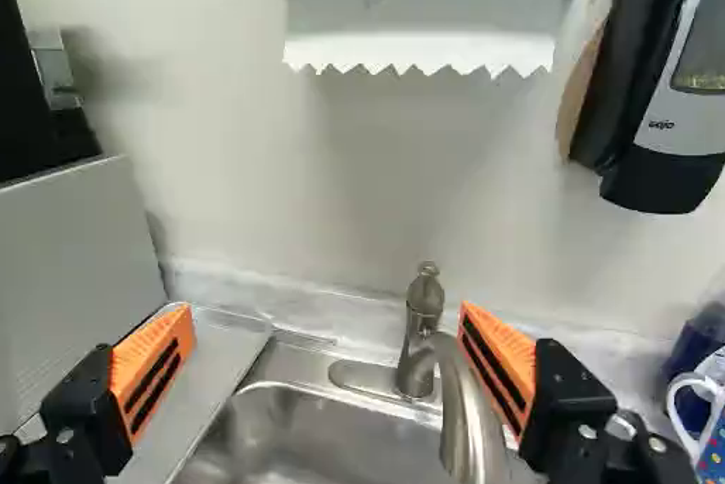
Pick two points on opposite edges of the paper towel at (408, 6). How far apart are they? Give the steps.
True size ≈ 19.7 cm
Endpoints: (288, 6), (562, 6)
Size in the image = 562 − 288 = 274 px
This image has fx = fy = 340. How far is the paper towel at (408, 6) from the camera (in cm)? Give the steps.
Distance from the camera = focal length × true size ÷ size in the image = 340 × 19.7 ÷ 274 = 24.4 cm
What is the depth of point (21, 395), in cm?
43.3
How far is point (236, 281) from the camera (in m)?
0.647
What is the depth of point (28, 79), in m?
0.418
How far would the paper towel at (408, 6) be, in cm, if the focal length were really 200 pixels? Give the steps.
Distance from the camera = focal length × true size ÷ size in the image = 200 × 19.7 ÷ 274 = 14.4 cm
